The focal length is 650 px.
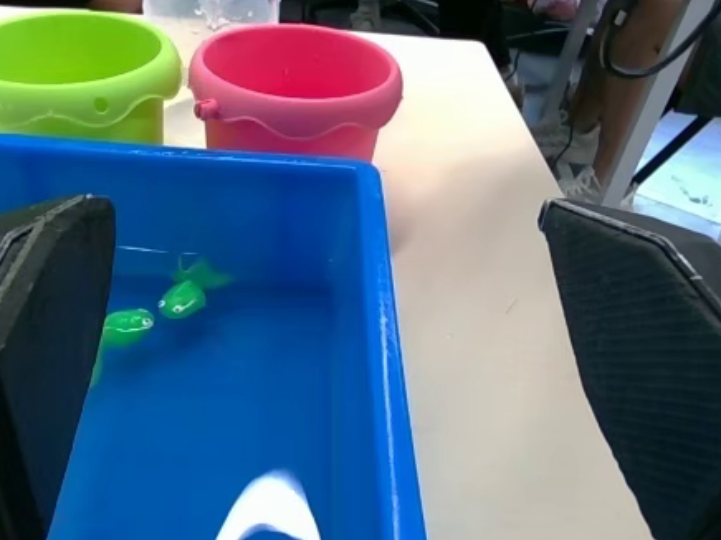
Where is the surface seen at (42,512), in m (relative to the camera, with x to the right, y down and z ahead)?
(-0.034, 0.026, 0.066)

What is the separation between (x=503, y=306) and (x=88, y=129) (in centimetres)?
22.5

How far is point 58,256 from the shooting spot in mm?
68

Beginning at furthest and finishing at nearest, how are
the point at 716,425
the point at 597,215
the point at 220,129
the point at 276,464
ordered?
the point at 220,129 → the point at 276,464 → the point at 597,215 → the point at 716,425

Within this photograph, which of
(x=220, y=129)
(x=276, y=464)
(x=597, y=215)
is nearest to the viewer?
(x=597, y=215)

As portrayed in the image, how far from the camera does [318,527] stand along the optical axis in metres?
0.213

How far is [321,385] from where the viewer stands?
267mm

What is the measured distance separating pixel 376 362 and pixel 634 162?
4.400 ft

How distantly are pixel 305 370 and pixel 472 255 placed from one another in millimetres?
147

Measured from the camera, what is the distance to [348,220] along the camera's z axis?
0.927ft

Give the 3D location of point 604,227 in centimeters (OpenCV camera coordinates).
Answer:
(3.1, -0.6, 8.5)

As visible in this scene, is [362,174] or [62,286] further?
[362,174]

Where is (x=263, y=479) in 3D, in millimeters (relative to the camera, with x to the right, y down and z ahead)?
(-34, 73, 225)

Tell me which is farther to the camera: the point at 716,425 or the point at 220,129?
the point at 220,129

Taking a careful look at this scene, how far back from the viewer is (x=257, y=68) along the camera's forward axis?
38.8 cm

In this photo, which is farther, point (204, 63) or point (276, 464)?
point (204, 63)

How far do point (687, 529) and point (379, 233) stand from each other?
0.182 metres

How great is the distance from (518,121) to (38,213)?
0.496 meters

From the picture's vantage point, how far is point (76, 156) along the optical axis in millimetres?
269

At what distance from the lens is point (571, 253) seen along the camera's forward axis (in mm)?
94

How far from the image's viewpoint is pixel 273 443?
239mm

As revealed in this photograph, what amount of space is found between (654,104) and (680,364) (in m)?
1.375

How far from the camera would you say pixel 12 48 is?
34.4 centimetres
